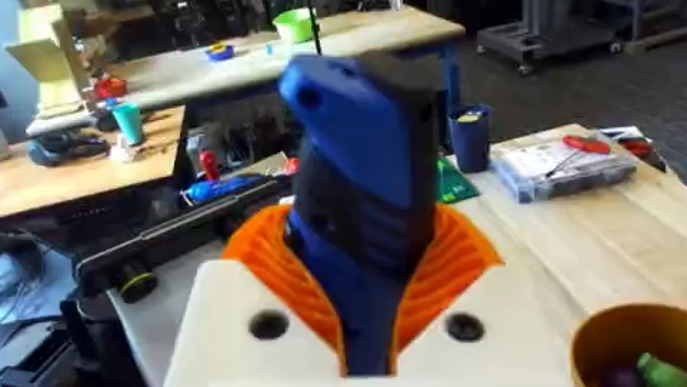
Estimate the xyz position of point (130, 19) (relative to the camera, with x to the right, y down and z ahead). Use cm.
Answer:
(-155.5, -127.7, 381.5)

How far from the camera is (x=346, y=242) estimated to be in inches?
5.74

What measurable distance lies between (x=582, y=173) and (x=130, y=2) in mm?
4207

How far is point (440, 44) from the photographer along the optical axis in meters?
2.269

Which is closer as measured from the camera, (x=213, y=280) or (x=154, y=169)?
(x=213, y=280)

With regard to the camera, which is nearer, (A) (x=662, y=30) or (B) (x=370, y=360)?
(B) (x=370, y=360)

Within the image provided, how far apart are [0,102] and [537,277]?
5.350ft

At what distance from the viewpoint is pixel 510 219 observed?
77.2 cm

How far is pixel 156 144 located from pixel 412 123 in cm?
163.4

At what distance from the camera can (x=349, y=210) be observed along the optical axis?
0.466 ft

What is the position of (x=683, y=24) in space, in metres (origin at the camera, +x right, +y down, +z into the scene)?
(2.566, -1.275, 3.866)

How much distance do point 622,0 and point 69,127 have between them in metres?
3.807

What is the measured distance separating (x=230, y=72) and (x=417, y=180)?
7.090 feet

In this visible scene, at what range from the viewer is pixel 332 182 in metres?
0.141

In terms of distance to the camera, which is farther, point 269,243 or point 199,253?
point 199,253

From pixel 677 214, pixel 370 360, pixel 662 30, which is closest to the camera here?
pixel 370 360

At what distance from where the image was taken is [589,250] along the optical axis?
67.8 centimetres

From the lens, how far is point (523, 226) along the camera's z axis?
2.465ft

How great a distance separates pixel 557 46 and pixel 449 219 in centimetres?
402.8

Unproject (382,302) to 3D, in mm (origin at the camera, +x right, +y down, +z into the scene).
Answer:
(11, 31, 151)

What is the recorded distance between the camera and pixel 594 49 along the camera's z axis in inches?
157.01

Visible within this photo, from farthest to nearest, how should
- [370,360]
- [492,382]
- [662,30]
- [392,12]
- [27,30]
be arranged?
[662,30]
[392,12]
[27,30]
[370,360]
[492,382]

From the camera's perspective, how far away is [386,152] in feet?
0.438
